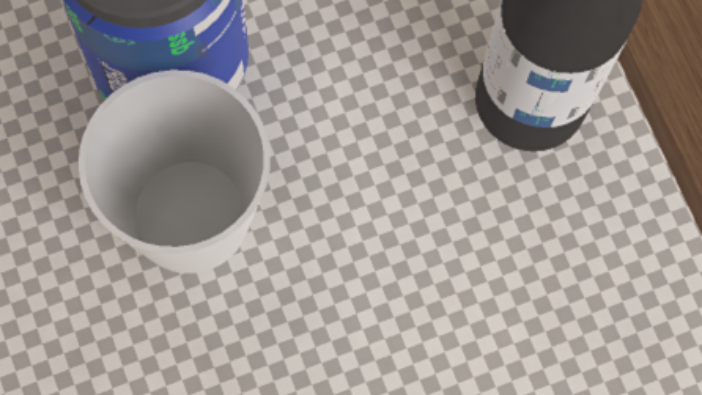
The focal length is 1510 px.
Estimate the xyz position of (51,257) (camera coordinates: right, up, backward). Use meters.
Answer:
(-0.155, -0.031, -0.778)

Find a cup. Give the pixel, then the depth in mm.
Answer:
(177, 167), 789 mm

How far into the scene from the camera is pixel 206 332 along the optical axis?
76.9 cm

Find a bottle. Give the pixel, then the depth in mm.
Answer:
(565, 13), 649 mm

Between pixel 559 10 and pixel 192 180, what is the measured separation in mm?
231

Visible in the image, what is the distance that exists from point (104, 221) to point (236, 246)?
0.09 metres

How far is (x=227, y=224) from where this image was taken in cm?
78.1

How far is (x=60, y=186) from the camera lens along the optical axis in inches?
31.06

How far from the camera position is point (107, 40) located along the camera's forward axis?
68.4cm

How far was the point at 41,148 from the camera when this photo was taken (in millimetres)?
794

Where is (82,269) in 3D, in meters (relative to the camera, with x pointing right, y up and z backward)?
(-0.139, -0.037, -0.777)

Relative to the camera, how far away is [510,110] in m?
0.76

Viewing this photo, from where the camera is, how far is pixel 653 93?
1814 millimetres

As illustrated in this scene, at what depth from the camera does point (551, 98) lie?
722 millimetres
